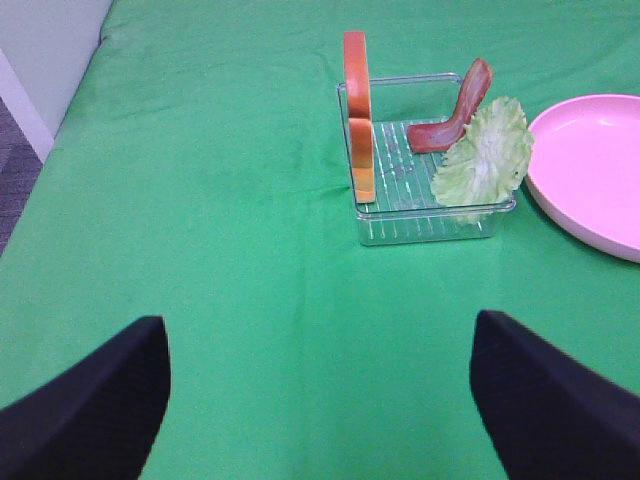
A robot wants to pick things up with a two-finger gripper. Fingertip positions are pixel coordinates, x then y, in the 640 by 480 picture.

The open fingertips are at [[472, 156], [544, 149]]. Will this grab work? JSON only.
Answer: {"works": true}

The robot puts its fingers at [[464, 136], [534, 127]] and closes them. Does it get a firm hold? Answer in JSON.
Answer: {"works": true}

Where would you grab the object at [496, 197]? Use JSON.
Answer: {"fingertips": [[434, 177], [472, 244]]}

